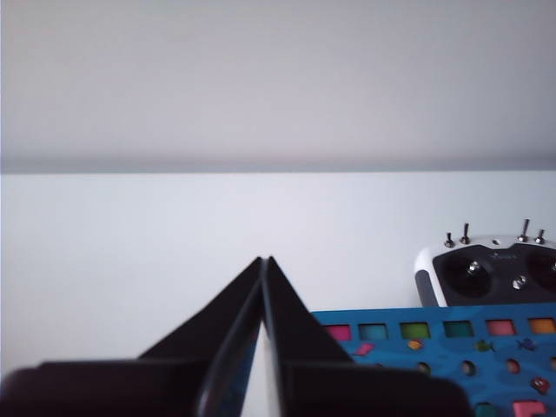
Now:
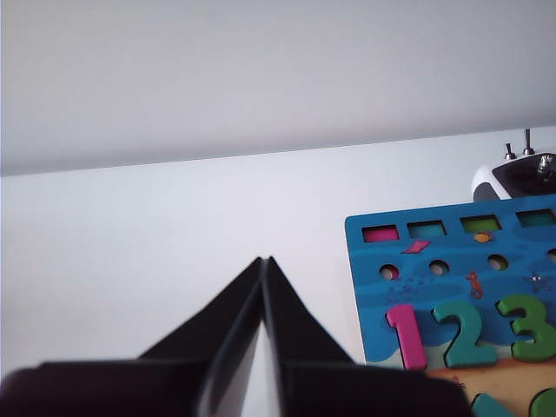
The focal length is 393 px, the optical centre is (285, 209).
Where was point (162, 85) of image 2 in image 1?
[132, 104]
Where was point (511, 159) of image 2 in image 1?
[449, 248]
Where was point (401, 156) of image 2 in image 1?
[361, 197]
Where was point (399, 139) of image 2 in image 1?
[360, 169]
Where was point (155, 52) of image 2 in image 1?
[125, 74]
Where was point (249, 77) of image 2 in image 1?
[223, 106]
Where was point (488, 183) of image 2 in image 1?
[427, 272]
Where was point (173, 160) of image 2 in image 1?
[141, 170]
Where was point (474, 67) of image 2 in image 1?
[436, 117]
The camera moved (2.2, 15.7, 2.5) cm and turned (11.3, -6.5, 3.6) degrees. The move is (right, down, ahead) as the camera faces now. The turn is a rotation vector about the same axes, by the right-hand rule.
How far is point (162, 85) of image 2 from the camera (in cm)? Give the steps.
In image 1: (132, 104)
Lens distortion: small
Corrected for the turn = (132, 104) rotated by (-11.3, 6.5, -3.6) degrees = (182, 194)
Parallax in y = 194 - 85 = 109 px
Pixels from centre = 194 - 209 = -15 px
Depth = (focal length * move down - pixels from centre * move ahead) / parallax = (393 * 15.7 - (-15) * 2.5) / 109 = (6170.1 - (-37.5)) / 109 = 6207.6 / 109 = 57.0 cm
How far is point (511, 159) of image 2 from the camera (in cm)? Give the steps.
In image 1: (449, 248)
Lens distortion: small
Corrected for the turn = (449, 248) rotated by (-11.3, 6.5, -3.6) degrees = (517, 321)
Parallax in y = 321 - 159 = 162 px
Pixels from centre = 321 - 209 = 112 px
Depth = (focal length * move down - pixels from centre * move ahead) / parallax = (393 * 15.7 - 112 * 2.5) / 162 = (6170.1 - 280) / 162 = 5890.1 / 162 = 36.4 cm
